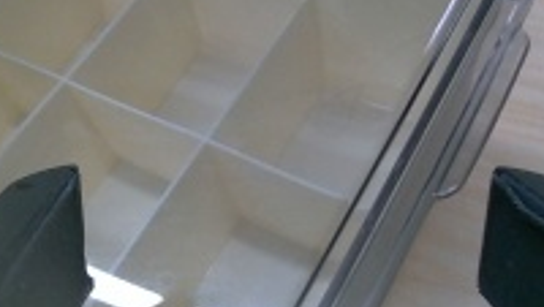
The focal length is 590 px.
- the spot at column 387, row 25 distance to camera: 18.3 cm
- range offset the spot at column 191, row 93 behind the spot at column 251, row 240: 3.7 cm
- Distance (the spot at column 118, row 123, the spot at column 191, row 93): 5.0 cm
- true distance the spot at column 251, row 240 to the spot at column 308, row 28: 7.2 cm
